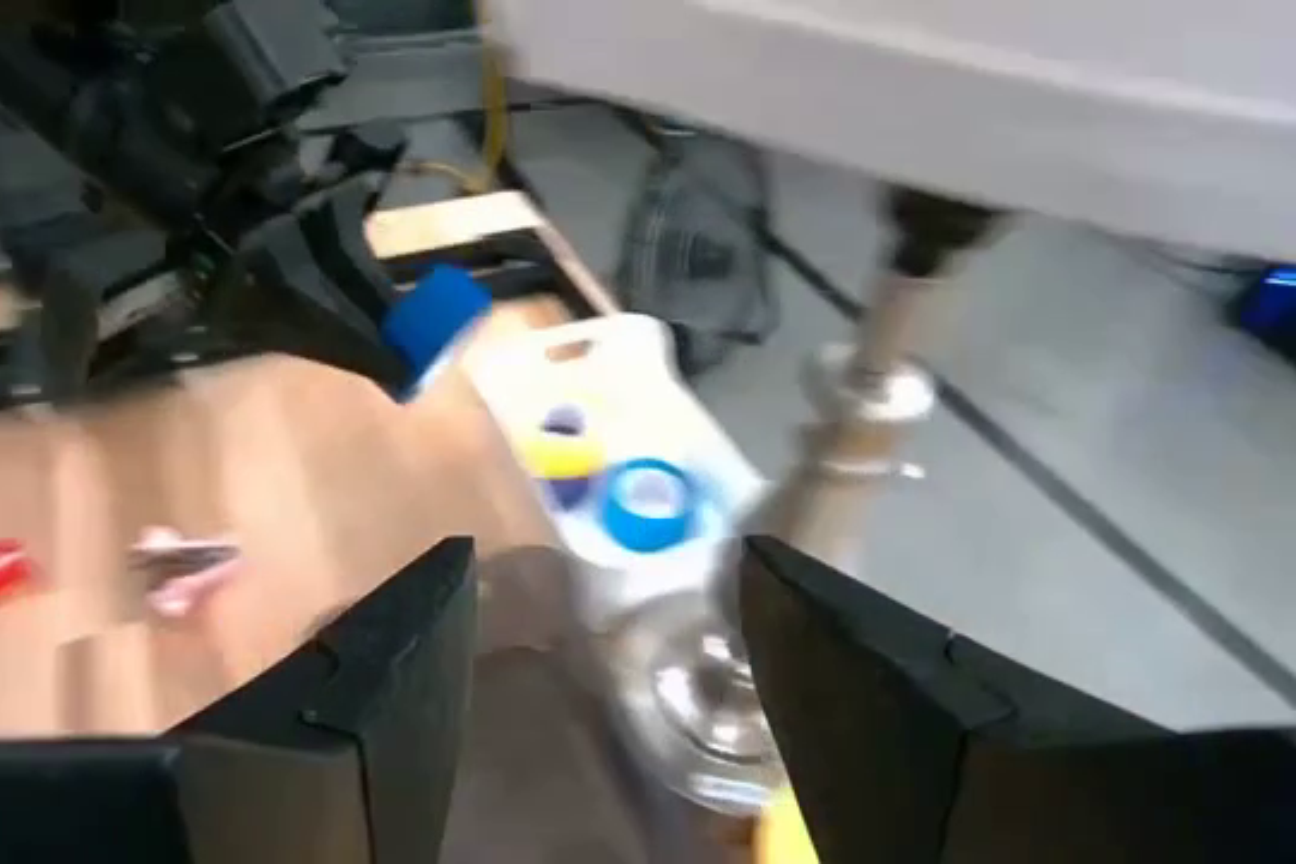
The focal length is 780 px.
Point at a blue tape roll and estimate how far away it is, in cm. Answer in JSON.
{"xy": [651, 490], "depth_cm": 48.0}
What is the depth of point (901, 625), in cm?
7.6
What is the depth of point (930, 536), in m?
1.663
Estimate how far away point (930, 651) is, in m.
0.071
